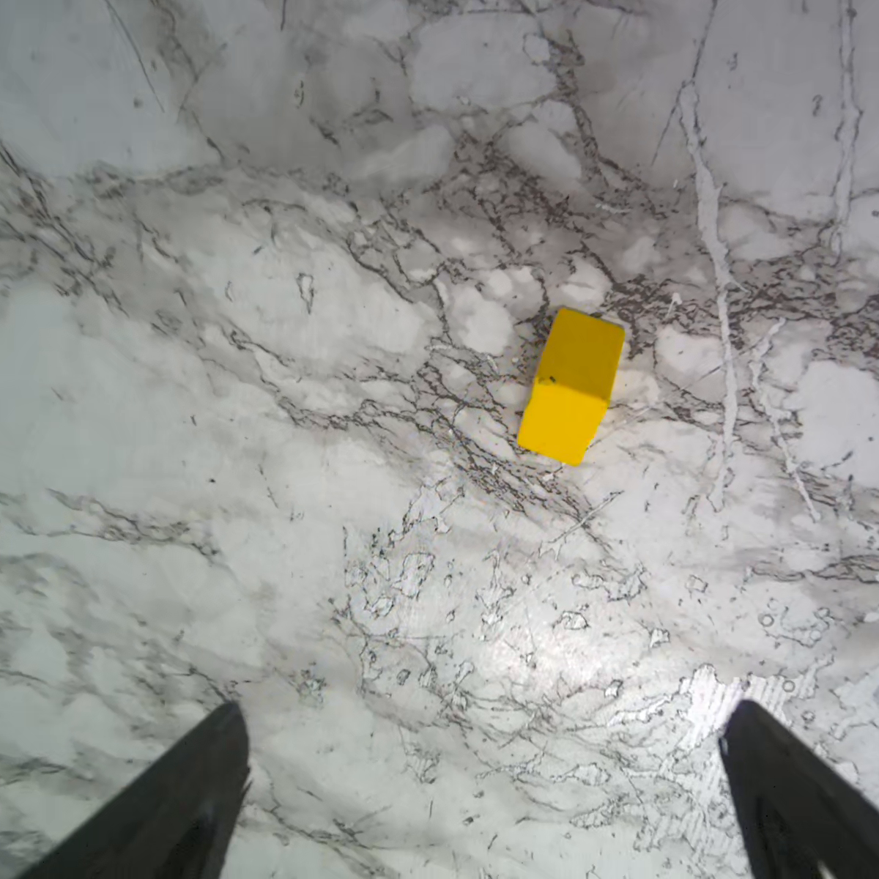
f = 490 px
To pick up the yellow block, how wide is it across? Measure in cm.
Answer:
2.8 centimetres
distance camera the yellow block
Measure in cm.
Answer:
18.6 centimetres
